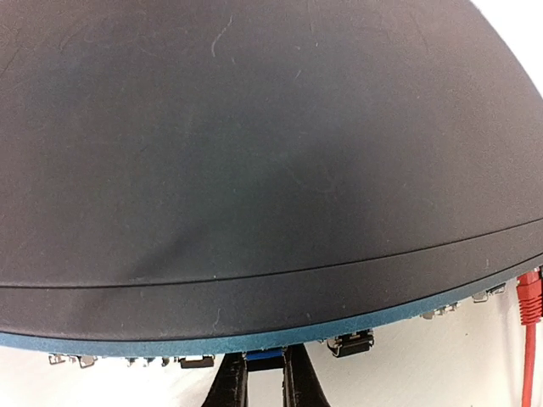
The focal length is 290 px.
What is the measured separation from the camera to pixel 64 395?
91mm

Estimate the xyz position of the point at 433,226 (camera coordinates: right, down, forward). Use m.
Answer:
(0.058, 0.008, 0.089)

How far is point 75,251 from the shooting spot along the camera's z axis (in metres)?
0.075

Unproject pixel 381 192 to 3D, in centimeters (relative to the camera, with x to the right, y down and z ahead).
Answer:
(3.8, -0.4, 9.1)

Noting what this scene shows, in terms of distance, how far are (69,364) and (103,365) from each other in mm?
18

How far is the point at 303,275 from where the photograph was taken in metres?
0.080

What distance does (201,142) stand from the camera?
92 mm

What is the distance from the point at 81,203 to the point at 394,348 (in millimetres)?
139

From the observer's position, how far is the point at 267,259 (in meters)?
0.081

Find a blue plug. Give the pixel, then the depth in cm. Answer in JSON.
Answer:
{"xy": [263, 355], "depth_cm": 7.9}

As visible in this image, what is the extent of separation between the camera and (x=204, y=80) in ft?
0.336

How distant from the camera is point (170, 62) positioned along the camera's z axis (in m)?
0.105

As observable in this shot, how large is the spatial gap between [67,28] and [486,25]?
289 millimetres

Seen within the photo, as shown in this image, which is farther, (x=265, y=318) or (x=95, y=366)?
(x=95, y=366)

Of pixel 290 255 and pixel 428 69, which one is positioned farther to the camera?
pixel 428 69

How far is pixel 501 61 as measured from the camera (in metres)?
0.137

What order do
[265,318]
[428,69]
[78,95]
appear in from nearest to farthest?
[265,318]
[78,95]
[428,69]

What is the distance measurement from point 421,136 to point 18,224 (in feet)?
0.504
